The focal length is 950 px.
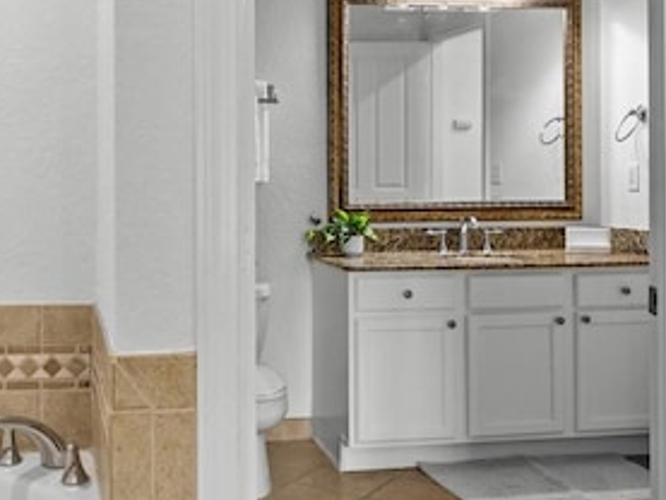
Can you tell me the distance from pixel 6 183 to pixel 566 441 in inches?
110

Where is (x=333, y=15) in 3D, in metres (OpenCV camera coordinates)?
(0.00, -1.04, 4.15)

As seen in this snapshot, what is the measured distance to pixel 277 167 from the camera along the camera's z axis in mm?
4148

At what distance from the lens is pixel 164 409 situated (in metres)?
1.66

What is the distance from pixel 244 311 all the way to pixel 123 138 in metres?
0.38

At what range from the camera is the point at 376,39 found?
4.25m

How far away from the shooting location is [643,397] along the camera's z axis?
4.15 m

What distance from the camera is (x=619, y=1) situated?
449 centimetres

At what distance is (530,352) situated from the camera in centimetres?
397

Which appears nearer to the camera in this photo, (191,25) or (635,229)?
(191,25)

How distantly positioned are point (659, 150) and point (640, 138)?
262 centimetres

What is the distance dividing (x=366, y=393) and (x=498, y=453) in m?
0.67

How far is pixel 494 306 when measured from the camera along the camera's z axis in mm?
3889

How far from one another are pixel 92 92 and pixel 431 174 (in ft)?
7.79

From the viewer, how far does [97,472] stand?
202 centimetres

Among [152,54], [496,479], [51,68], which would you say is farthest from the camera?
[496,479]

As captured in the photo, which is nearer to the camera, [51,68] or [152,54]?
[152,54]

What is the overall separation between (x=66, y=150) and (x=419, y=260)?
198cm

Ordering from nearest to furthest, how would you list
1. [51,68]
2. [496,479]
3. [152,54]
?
[152,54] → [51,68] → [496,479]

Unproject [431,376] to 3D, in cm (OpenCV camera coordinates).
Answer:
(37, 48, 386)

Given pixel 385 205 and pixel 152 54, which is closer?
pixel 152 54

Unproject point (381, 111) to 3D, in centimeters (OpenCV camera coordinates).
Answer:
(21, -62, 426)

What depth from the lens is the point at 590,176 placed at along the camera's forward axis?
4.63 meters
